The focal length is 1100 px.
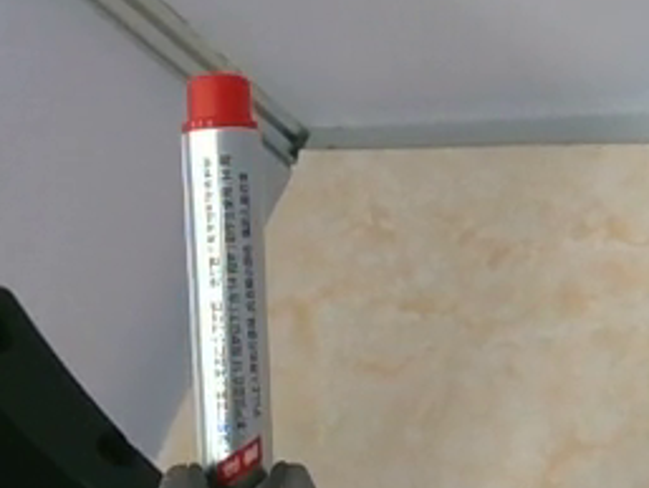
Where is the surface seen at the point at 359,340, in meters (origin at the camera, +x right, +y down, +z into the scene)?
(0.025, 0.071, 0.803)

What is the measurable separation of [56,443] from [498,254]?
22.91 inches

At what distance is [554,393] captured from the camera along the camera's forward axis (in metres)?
0.666

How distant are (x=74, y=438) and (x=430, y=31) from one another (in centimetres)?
61.3

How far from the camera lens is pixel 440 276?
0.784 m

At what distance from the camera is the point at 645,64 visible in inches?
27.75

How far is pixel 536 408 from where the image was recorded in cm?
66.9

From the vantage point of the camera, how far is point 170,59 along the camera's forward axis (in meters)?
0.933

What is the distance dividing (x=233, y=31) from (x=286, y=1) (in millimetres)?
92

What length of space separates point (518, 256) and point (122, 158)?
14.11 inches

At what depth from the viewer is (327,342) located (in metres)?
0.824

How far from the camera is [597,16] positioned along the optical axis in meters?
0.683

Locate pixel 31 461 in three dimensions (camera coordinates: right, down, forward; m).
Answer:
(-0.055, 0.041, 0.200)

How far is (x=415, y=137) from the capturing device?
887 millimetres

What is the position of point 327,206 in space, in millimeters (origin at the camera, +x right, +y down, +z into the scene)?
(1, -30, 912)

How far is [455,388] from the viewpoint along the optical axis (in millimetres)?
719

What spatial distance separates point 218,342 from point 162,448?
790mm
